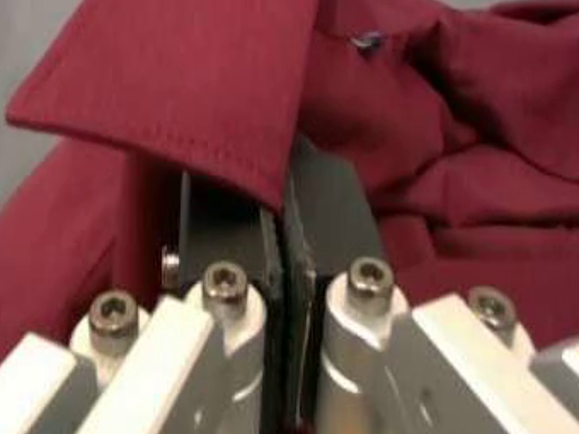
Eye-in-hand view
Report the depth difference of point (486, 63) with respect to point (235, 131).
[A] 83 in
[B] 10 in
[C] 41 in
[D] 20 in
[B]
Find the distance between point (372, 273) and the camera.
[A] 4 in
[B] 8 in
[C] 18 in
[A]
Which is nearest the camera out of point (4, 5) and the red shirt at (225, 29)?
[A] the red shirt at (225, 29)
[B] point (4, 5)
[A]
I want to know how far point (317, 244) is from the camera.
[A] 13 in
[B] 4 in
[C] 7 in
[B]
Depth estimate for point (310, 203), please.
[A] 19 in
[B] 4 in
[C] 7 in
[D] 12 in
[B]
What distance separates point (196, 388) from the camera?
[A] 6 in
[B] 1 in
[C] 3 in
[C]
